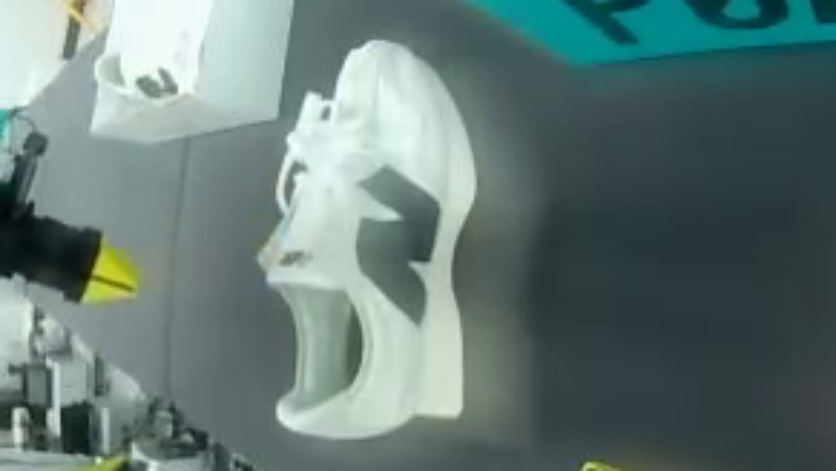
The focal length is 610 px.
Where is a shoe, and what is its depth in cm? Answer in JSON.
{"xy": [374, 182], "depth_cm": 40.0}
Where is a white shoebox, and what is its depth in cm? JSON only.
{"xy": [228, 18], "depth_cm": 56.1}
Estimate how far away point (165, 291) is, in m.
0.81
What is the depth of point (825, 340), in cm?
23.7
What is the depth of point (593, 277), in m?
0.35
